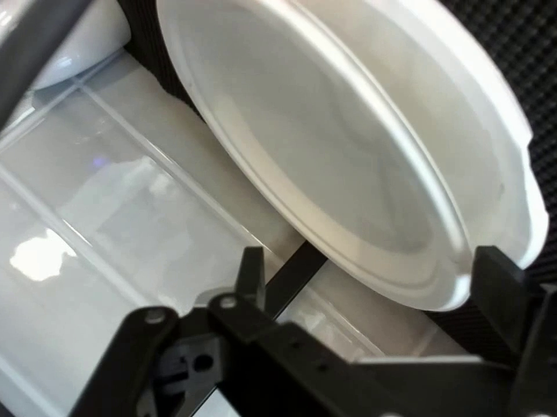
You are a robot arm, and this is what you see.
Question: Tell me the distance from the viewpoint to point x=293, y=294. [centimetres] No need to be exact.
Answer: Roughly 37cm from the viewpoint.

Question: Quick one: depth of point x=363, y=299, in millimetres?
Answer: I'd say 389mm.

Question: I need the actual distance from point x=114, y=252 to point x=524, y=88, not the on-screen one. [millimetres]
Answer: Roughly 332mm in a straight line.

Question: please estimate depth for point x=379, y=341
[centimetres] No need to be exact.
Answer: Depth: 38cm.

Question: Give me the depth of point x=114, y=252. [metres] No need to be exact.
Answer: Roughly 0.37m.

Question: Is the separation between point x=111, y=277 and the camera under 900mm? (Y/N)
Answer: Y.

